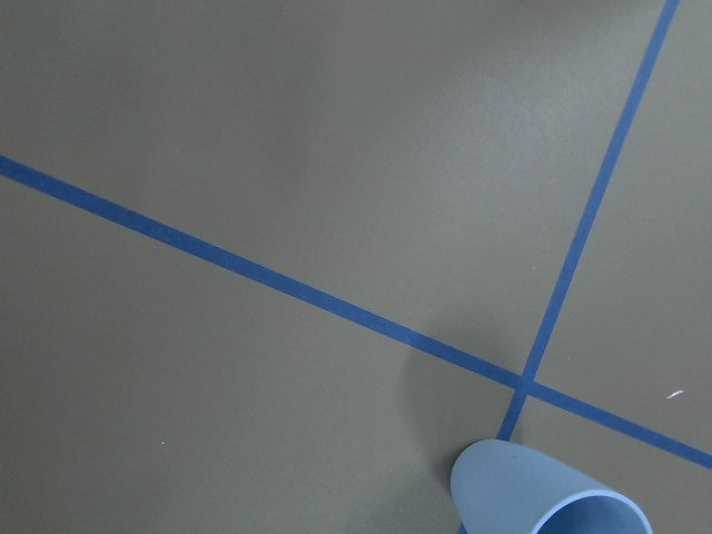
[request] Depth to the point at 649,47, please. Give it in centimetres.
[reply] 36.8
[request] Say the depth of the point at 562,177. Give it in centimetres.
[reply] 35.6
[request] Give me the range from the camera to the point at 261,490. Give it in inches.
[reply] 12.6
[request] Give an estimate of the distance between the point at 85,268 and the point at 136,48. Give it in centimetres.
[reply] 12.8
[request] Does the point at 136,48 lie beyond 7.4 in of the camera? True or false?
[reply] true
